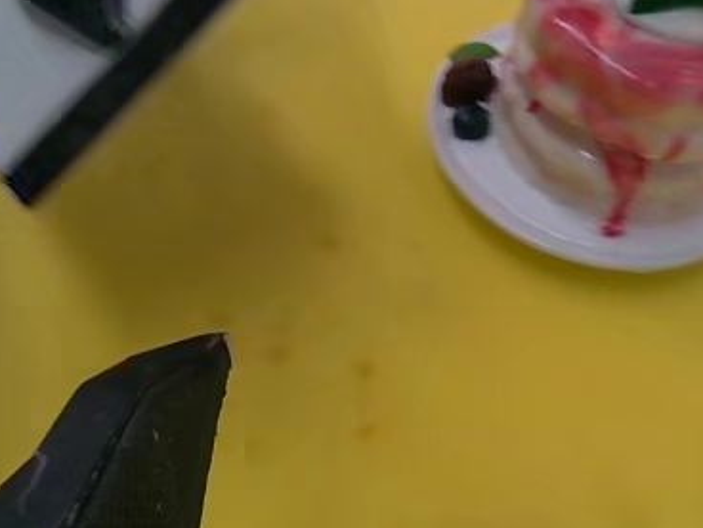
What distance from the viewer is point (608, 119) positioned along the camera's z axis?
206 mm

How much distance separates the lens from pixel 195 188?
0.244 m

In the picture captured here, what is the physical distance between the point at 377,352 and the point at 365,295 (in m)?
0.020

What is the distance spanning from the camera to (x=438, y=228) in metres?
0.243

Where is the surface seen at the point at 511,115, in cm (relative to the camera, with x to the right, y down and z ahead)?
(5.2, -4.8, 24.0)

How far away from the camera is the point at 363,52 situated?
0.290 m

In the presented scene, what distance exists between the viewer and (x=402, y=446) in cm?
19.9

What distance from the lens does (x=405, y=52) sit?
0.292 metres

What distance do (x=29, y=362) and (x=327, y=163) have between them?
0.109 m

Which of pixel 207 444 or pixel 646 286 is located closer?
pixel 207 444

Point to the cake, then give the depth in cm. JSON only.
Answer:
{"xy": [648, 73], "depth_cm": 19.4}

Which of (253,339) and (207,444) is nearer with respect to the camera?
(207,444)

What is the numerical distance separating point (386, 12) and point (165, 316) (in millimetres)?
161

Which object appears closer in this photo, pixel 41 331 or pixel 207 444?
pixel 207 444

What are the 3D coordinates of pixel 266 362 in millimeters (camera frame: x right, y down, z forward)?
(-23, 28, 211)

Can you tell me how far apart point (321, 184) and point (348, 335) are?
0.058 meters

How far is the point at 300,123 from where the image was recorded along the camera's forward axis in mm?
265

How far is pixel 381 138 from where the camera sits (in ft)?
0.868
